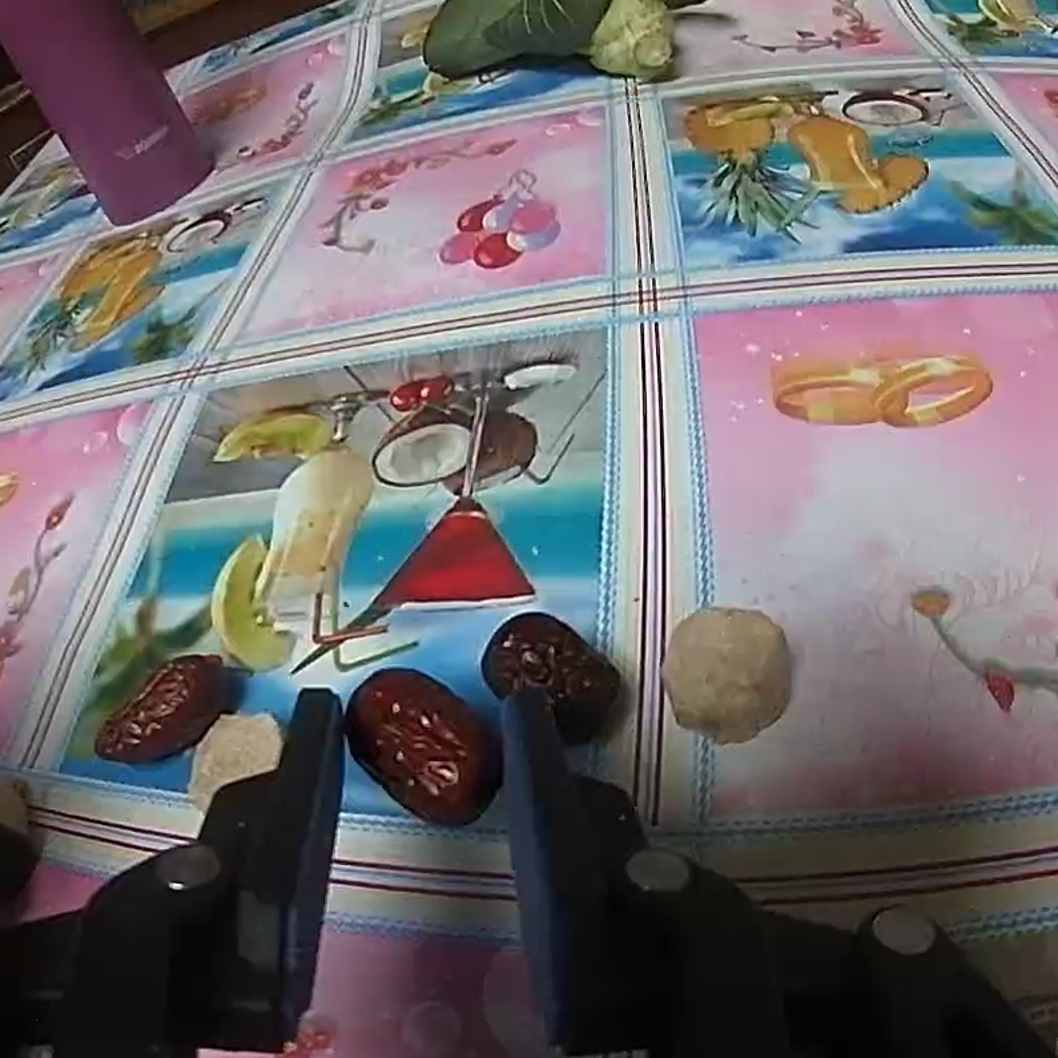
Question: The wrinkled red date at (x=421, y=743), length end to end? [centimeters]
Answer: about 2.8cm

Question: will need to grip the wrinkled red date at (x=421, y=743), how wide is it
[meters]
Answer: about 0.018m

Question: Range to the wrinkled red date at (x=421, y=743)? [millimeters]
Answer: about 123mm

